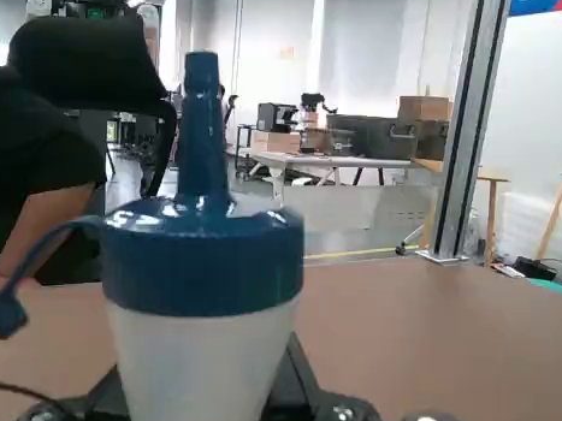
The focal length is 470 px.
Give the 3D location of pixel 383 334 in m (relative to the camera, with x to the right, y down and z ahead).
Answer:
(0.097, 0.120, 0.456)

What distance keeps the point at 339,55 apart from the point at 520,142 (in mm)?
2573

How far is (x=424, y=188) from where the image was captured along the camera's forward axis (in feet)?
9.401

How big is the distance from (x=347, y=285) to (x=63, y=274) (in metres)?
0.453

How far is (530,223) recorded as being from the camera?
3.292 metres

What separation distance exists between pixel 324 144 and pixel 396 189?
0.533 meters

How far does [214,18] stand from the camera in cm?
615.7

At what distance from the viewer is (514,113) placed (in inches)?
135.34

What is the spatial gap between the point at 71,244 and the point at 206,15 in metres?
6.100

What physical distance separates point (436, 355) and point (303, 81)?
555.7 cm

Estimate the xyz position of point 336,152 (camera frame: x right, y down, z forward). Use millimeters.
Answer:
(295, -317, 2556)

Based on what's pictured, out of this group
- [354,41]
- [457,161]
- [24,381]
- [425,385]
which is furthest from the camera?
[354,41]

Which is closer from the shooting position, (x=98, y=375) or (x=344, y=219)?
(x=98, y=375)

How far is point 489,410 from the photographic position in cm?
35.3

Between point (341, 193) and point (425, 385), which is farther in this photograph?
point (341, 193)

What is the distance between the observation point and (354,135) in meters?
2.615

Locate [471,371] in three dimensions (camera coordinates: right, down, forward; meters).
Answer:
(0.160, 0.136, 0.406)

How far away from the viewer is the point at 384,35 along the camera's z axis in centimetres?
483.2

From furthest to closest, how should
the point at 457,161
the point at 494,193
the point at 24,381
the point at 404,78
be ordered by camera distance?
the point at 404,78
the point at 494,193
the point at 457,161
the point at 24,381

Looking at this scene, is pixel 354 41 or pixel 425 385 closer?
pixel 425 385

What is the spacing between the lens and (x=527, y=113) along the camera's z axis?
3.356m

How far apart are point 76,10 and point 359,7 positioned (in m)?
4.036

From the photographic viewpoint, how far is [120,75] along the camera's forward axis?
0.956 meters
